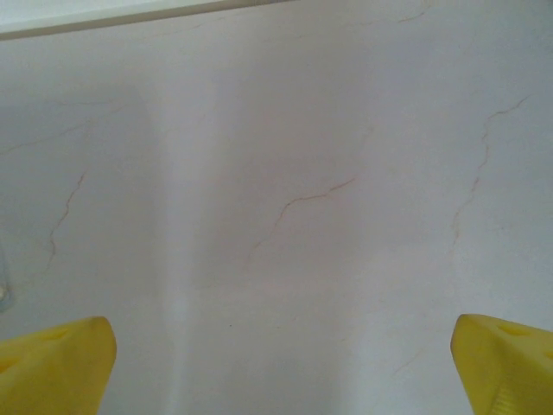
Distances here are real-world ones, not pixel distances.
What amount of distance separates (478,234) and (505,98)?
17.7cm

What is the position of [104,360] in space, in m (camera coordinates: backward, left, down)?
(-0.091, 0.046, 0.041)

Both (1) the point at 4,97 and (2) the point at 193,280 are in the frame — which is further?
(1) the point at 4,97

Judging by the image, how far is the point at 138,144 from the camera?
356 mm

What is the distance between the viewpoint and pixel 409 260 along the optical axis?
0.301 m

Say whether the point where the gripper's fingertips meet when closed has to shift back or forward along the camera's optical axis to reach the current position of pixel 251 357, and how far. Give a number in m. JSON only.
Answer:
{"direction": "forward", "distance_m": 0.176}

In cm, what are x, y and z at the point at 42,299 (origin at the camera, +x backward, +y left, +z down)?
(-29.0, 20.2, 8.0)

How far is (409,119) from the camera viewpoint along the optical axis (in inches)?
14.39

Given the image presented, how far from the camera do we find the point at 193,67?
1.318 ft

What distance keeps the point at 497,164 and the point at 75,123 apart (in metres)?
0.447

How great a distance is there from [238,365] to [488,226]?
25.5 centimetres

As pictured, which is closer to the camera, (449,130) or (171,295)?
(171,295)

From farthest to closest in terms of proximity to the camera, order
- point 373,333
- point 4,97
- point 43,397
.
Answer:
point 4,97
point 373,333
point 43,397

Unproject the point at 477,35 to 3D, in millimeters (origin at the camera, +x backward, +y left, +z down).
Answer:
(-420, -251, -214)

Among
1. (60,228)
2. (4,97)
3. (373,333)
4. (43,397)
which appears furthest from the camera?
(4,97)

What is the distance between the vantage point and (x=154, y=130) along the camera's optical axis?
364 mm

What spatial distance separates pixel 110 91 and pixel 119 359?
28.9 centimetres

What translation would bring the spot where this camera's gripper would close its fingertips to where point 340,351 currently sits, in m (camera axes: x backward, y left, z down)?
(-0.177, -0.049, 0.080)

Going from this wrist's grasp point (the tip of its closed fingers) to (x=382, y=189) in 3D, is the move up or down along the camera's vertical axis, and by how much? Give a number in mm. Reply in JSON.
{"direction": "up", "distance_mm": 52}

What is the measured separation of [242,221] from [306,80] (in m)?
0.187

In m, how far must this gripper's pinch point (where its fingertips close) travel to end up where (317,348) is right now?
0.197

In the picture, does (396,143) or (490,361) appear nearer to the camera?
(490,361)

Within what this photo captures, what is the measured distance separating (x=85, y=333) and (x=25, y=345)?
0.012 metres

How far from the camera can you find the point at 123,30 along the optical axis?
0.431 m

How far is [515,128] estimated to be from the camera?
1.179 ft

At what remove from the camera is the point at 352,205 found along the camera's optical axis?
0.324 metres

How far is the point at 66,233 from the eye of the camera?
0.315 metres
